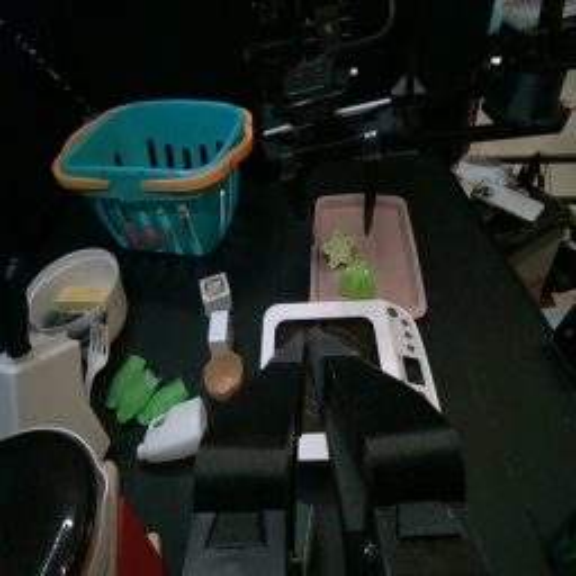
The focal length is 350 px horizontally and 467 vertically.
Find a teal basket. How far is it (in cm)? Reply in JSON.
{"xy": [158, 158], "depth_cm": 57.4}
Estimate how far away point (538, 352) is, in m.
0.382
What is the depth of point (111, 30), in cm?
63.2
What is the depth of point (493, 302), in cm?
42.7
